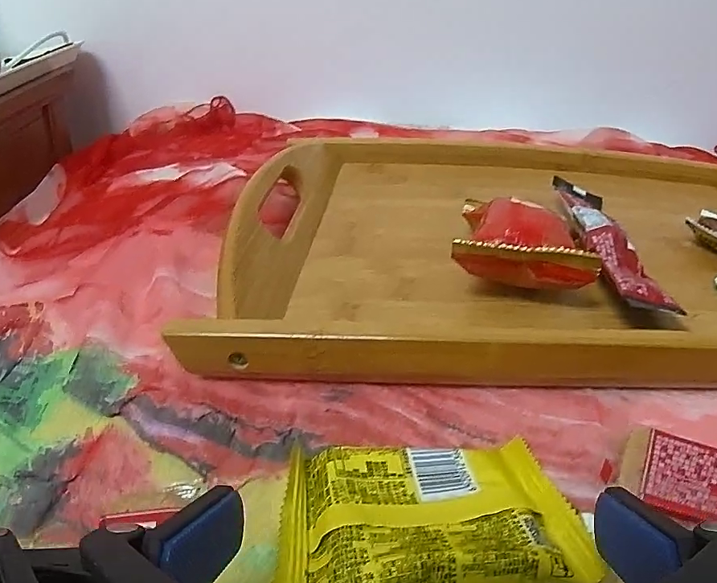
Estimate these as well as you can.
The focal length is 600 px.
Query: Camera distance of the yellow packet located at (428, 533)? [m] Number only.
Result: 0.154
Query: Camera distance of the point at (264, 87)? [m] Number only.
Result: 0.652
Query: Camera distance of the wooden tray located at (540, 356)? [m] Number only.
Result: 0.222
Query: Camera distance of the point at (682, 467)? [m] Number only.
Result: 0.186
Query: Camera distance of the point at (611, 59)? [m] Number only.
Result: 0.596
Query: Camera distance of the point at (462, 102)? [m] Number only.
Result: 0.643
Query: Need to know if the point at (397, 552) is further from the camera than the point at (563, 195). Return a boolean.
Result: False
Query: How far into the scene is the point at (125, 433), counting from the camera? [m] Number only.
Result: 0.227
